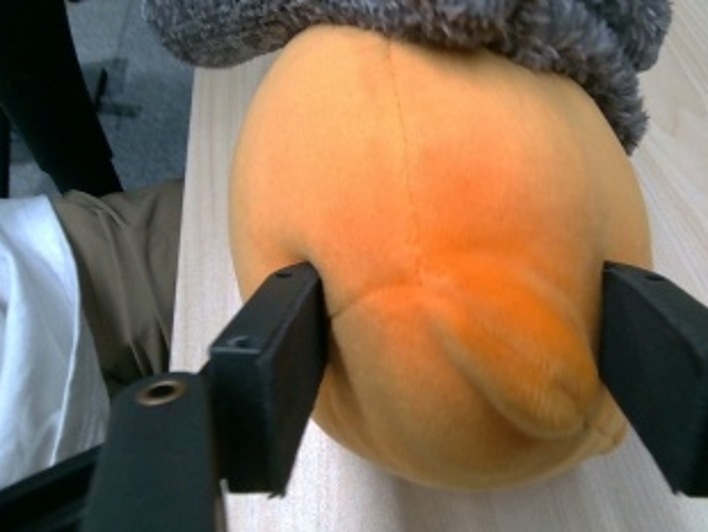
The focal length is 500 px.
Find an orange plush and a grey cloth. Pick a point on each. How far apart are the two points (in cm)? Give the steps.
Orange plush: at (435, 179), depth ≈ 8.2 cm
Grey cloth: at (578, 30), depth ≈ 11.5 cm
Gap across the image ≈ 5.3 cm
Depth gap = 11.5 - 8.2 = 3.3 cm
Straight-line distance = √(gap across the image² + depth gap²) = √(5.3² + 3.3²) = 6.2 cm
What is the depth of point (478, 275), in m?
0.081
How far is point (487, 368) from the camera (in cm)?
8.0
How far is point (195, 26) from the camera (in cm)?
14.0
